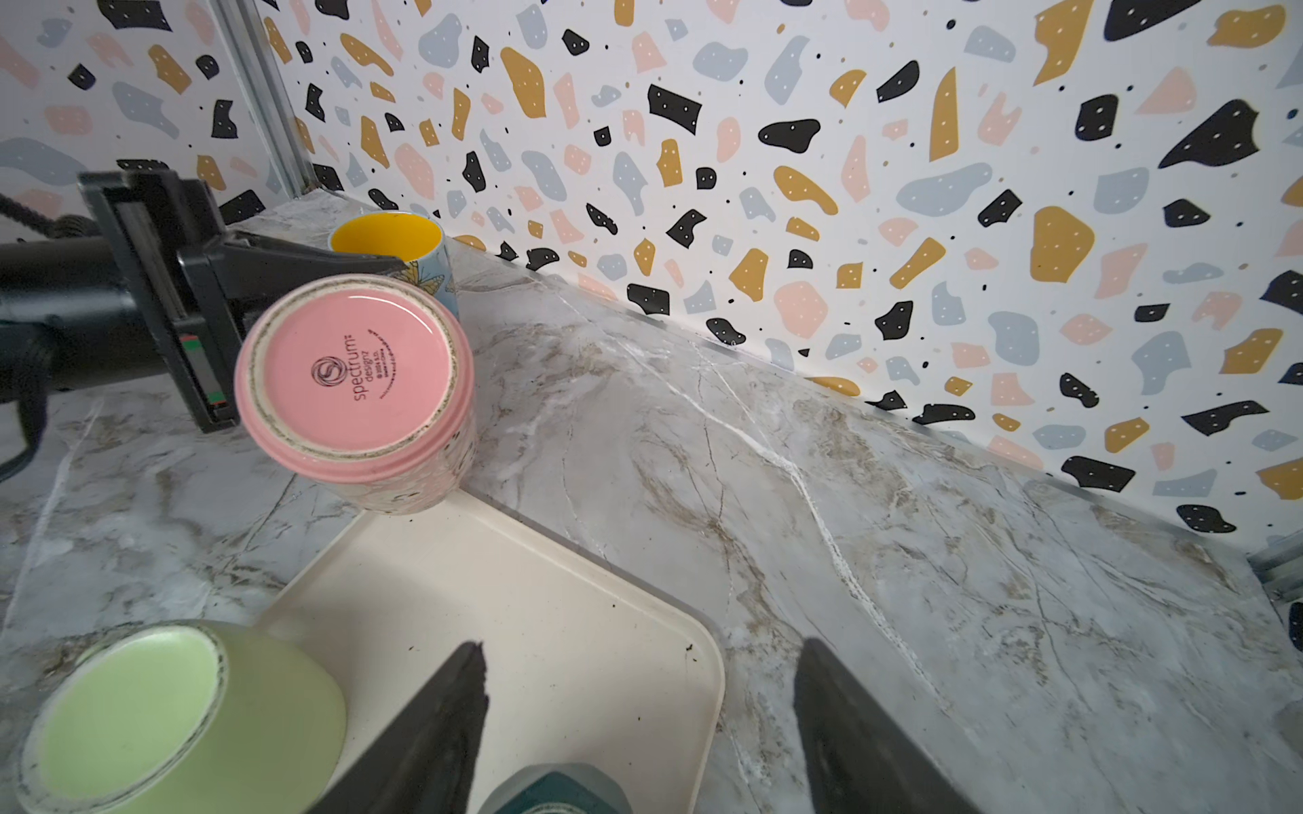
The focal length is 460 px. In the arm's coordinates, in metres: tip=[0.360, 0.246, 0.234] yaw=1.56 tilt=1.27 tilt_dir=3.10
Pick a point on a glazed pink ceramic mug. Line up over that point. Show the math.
Glazed pink ceramic mug: pixel (355, 371)
Going straight down, the gripper lands at: (603, 775)
Offset right in the picture: about -0.111 m
Offset up in the picture: about 0.110 m
Picture right, in the arm's axes = (cos(yaw), sin(yaw)) = (cos(1.56), sin(1.56)) = (0.011, 1.000)
Picture up, in the arm's axes = (-sin(yaw), cos(yaw)) = (-1.000, 0.011)
Move = offset right * picture right + offset up * picture up = -0.111 * (0.011, 1.000) + 0.110 * (-1.000, 0.011) = (-0.111, -0.110) m
New position = tip + move = (0.360, 0.246) + (-0.111, -0.110) = (0.249, 0.136) m
Length of the move = sqrt((-0.111)^2 + (-0.110)^2) = 0.156 m
Lined up to begin with (within 0.02 m)? 0.156 >= 0.02, so no
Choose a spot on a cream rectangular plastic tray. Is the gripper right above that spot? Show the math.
Cream rectangular plastic tray: pixel (604, 665)
Going straight down, the gripper lands at: (603, 775)
Offset right in the picture: about 0.002 m
Offset up in the picture: about 0.067 m
Picture right, in the arm's axes = (cos(yaw), sin(yaw)) = (cos(1.56), sin(1.56)) = (0.011, 1.000)
Picture up, in the arm's axes = (-sin(yaw), cos(yaw)) = (-1.000, 0.011)
Move = offset right * picture right + offset up * picture up = 0.002 * (0.011, 1.000) + 0.067 * (-1.000, 0.011) = (-0.067, 0.003) m
New position = tip + move = (0.360, 0.246) + (-0.067, 0.003) = (0.293, 0.249) m
Length of the move = sqrt((-0.067)^2 + 0.003^2) = 0.067 m
Lined up (within 0.02 m)? 0.067 >= 0.02, so no
